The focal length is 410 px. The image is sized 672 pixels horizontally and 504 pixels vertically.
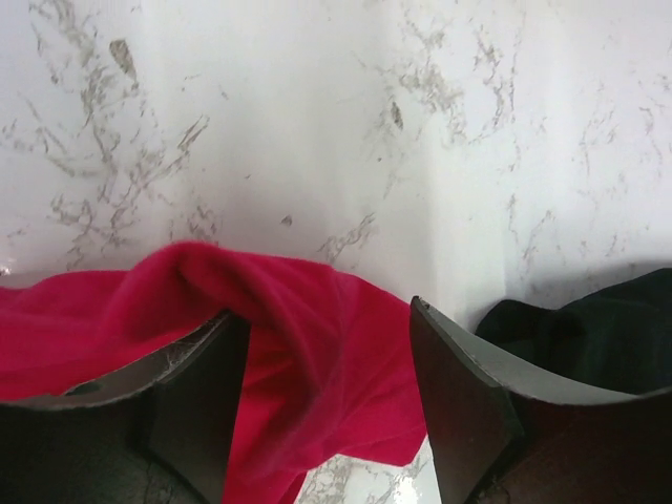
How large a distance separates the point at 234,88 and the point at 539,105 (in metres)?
0.184

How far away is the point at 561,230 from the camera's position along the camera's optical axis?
264 mm

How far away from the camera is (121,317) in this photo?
0.157 metres

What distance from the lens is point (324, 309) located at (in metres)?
0.187

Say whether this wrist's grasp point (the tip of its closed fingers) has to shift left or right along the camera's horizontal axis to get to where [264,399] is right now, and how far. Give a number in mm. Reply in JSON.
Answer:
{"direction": "left", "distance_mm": 28}

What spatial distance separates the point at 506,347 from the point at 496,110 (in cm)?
13.5

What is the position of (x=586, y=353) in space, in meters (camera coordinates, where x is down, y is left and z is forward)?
(0.055, -0.137, 0.221)

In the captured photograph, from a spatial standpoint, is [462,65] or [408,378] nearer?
[408,378]

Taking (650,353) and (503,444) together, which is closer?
(503,444)

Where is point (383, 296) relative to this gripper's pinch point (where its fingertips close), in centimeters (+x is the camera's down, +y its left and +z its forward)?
(0.1, -2.6, 5.4)

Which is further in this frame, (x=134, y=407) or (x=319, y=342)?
(x=319, y=342)

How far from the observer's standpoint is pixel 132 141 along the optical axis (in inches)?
6.65

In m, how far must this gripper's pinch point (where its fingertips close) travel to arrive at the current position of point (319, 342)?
0.038

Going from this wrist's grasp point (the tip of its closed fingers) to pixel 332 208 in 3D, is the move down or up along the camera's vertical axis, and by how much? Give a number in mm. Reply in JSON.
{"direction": "up", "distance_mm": 43}

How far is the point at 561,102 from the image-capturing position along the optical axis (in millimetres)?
257

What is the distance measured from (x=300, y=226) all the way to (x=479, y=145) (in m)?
0.117

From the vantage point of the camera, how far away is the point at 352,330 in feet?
0.637

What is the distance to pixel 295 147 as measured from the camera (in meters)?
0.195

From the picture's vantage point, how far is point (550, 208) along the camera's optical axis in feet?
0.851

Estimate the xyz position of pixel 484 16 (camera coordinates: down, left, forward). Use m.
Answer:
(-0.134, -0.085, 0.230)

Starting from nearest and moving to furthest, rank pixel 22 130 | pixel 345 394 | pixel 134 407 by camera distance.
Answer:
pixel 134 407 < pixel 22 130 < pixel 345 394

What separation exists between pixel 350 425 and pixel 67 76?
0.192m

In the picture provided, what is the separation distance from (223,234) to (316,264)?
0.044 m

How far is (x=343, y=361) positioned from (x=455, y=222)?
0.336 ft

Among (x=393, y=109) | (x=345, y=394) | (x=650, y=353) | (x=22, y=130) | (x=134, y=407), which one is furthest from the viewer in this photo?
(x=650, y=353)

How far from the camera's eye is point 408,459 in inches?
8.38

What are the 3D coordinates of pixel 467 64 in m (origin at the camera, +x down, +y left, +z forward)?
(-0.105, -0.075, 0.228)
